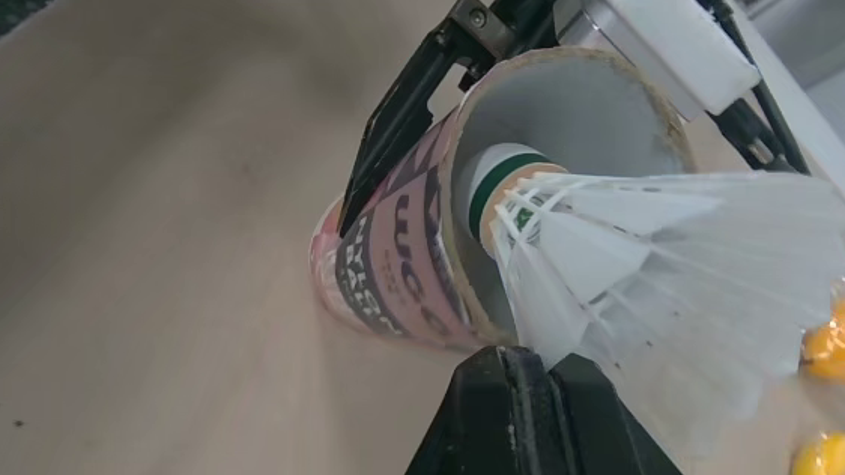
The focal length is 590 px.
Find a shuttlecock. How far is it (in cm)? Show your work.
Position in the image: (687, 283)
Endpoints: (503, 283), (829, 318)
Size in pixels = √((829 − 503)² + (318 − 283)²) = 328 px
Actual size ≈ 5.8 cm
Distance from the camera = focal length × actual size / size in pixels = 590 × 5.8 / 328 = 10.4 cm
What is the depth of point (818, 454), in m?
0.42
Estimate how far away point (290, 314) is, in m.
0.22
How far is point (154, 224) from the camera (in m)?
0.20
